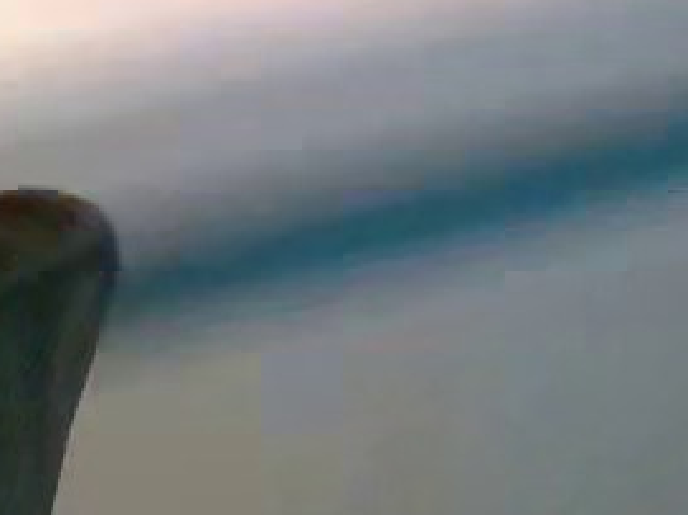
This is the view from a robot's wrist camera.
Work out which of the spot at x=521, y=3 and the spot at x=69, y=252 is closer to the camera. The spot at x=69, y=252
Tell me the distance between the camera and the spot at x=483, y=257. 9.9 inches
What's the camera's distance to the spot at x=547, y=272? 10.3 inches
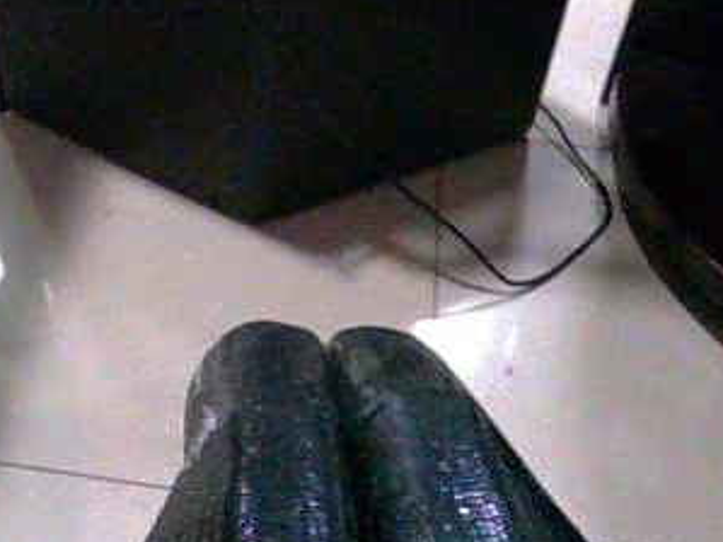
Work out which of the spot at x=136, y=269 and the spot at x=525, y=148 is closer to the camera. The spot at x=136, y=269
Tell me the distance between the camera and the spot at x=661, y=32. 42.3 inches
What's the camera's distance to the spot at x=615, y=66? 45.2 inches
